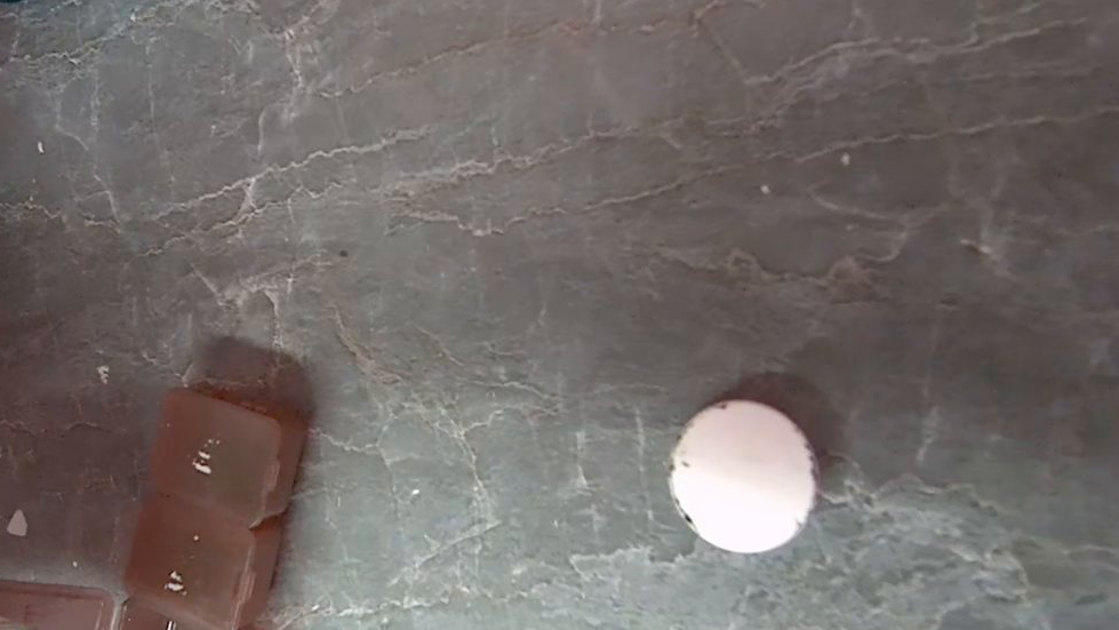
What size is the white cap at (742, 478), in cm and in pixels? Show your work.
True size ≈ 3.2 cm
Edges: (715, 546), (771, 407)
Size in pixels = √((771 − 715)² + (546 − 407)²) = 150 px
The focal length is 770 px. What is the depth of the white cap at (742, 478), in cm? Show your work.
Distance from the camera = focal length × true size ÷ size in pixels = 770 × 3.2 ÷ 150 = 16.4 cm
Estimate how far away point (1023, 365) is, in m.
0.166
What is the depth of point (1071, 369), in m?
0.163
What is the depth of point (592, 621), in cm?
19.4
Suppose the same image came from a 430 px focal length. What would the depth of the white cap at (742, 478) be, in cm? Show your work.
Distance from the camera = focal length × true size ÷ size in pixels = 430 × 3.2 ÷ 150 = 9.2 cm
